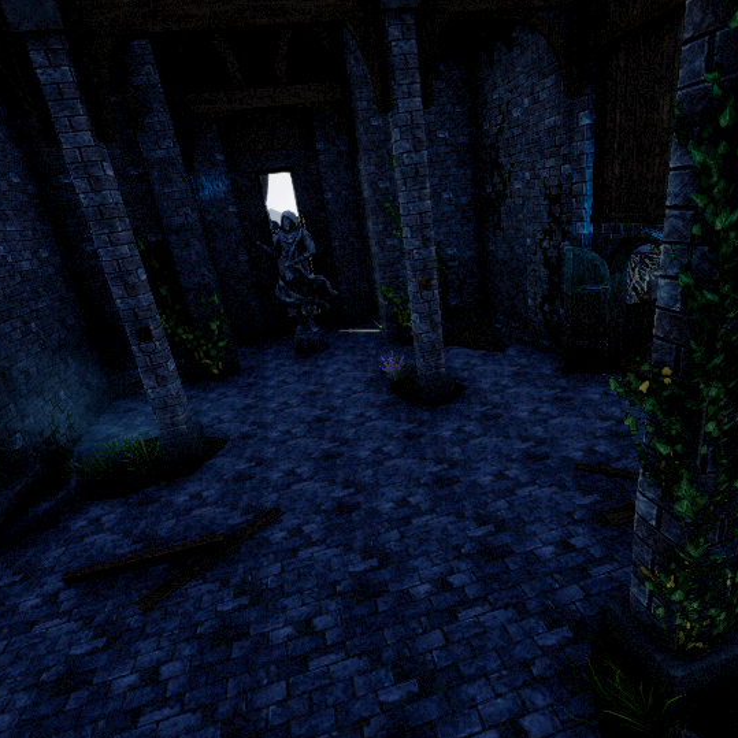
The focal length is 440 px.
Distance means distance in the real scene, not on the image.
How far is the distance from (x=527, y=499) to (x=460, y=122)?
10.4 m

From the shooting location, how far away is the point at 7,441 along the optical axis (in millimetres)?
7076

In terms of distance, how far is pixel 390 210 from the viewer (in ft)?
39.1

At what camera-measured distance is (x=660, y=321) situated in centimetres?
270

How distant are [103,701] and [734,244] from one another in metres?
5.97

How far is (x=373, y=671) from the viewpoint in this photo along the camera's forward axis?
13.0ft

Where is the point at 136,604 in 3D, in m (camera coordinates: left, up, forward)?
(2.67, -2.71, 5.10)

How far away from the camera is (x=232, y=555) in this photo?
566 centimetres

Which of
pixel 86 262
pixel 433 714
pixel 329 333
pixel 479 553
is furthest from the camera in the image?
pixel 329 333

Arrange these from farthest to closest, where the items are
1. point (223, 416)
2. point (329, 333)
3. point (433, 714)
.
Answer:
point (329, 333) → point (223, 416) → point (433, 714)

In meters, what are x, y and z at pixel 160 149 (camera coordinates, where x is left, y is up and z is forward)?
(4.87, 5.15, 10.42)

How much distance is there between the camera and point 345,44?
1087cm

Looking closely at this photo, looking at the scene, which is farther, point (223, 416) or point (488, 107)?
point (488, 107)

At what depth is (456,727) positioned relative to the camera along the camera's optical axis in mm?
3441

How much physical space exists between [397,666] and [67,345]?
9948 mm

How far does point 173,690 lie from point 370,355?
916 cm

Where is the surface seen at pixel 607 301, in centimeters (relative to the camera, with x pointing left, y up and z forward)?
(-471, 133, 854)

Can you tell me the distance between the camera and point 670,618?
3147 millimetres

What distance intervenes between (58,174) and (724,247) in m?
12.8

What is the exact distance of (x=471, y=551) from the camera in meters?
5.11

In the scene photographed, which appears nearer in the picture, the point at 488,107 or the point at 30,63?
the point at 30,63

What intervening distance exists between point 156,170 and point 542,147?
8.87 metres

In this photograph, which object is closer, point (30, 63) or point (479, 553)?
point (479, 553)
